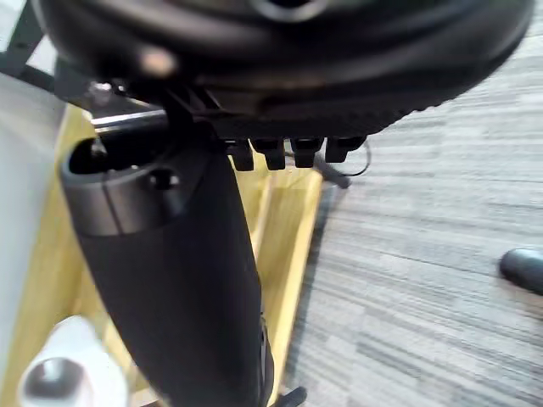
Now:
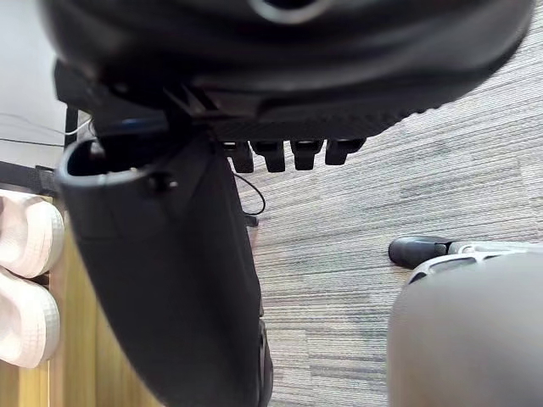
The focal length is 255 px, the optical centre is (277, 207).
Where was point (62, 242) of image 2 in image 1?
hidden
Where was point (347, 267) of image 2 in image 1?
[440, 262]
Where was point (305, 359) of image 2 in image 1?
[354, 333]
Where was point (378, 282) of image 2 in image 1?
[473, 290]
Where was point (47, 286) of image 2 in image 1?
hidden
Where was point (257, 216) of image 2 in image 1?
[351, 178]
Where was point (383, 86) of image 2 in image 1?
on the gripper
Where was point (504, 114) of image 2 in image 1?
out of view
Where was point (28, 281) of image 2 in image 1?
hidden
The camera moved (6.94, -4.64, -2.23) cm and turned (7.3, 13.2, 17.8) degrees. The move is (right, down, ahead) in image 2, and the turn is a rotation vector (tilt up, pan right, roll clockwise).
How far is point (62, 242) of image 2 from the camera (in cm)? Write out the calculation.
Same point in image 1: hidden, so can't triangulate
Estimated depth ≈ 28.0 cm
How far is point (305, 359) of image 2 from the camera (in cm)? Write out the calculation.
Same point in image 1: (354, 333)
Lens distortion: small
Without the rotation = (354, 333) rotated by (-7.3, -13.2, -17.8) degrees = (336, 345)
Shift in x = 336 - 305 = 31 px
Pixels from centre = 336 - 277 = 59 px
Depth = (focal length × move right - pixels from centre × move ahead) / shift = (255 × 6.94 - 59 × (-2.23)) / 31 = (1769.7 - (-131.57)) / 31 = 1901.27 / 31 = 61.3 cm
